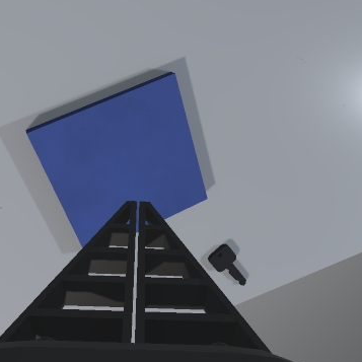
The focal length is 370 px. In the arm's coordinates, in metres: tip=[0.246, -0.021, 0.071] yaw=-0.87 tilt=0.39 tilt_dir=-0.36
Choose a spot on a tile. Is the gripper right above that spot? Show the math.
Tile: pixel (121, 155)
Going straight down, the gripper lands at: (94, 145)
Error right in the picture ≈ 0.017 m
Error up in the picture ≈ -0.008 m
Picture right, in the arm's axes = (cos(yaw), sin(yaw)) = (cos(-0.87), sin(-0.87)) = (0.645, -0.764)
Picture up, in the arm's axes = (-sin(yaw), cos(yaw)) = (0.764, 0.645)
Move = error right × picture right + error up × picture up = 0.017 × (0.645, -0.764) + (-0.008) × (0.764, 0.645) = (0.005, -0.018) m
Goal = tip + move = (0.246, -0.021) + (0.005, -0.018) = (0.251, -0.039) m
Distance to move = √(0.005² + (-0.018)²) = 0.019 m
Lined up (within 0.02 m)? 0.019 < 0.02, so yes
